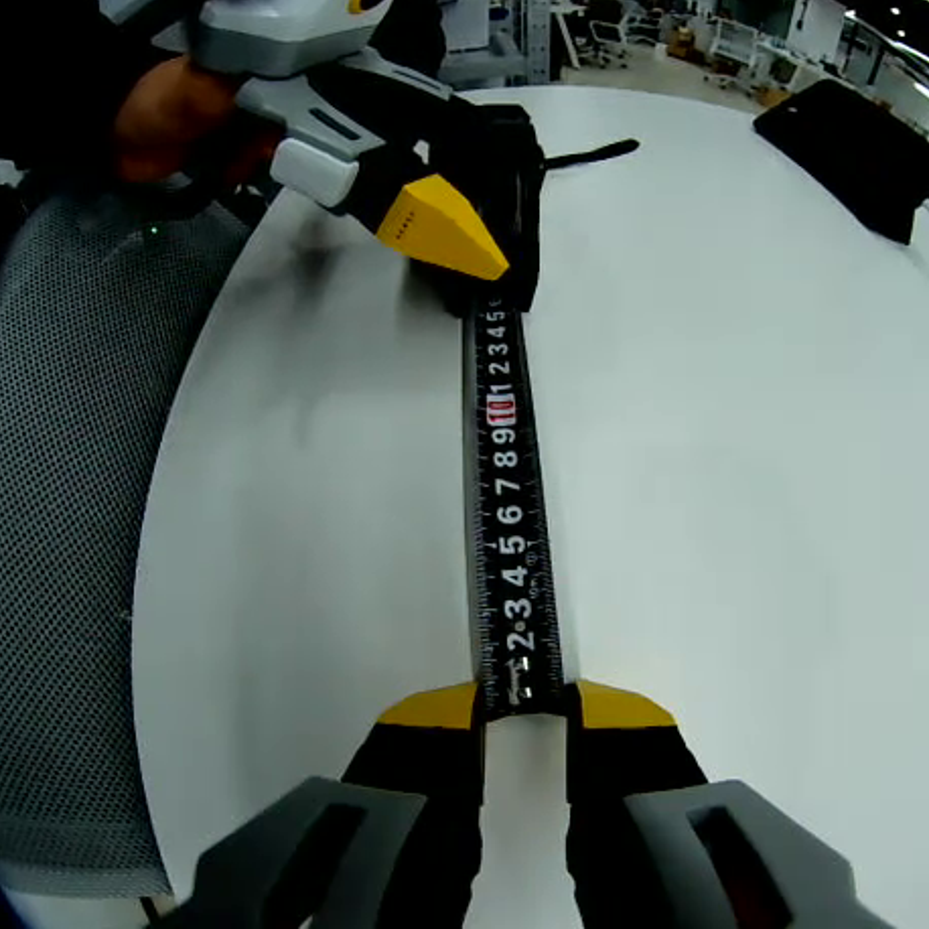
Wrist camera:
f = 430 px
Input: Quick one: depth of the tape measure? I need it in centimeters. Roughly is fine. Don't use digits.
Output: Eleven centimetres.
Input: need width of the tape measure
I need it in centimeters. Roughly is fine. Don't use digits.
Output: Two centimetres.
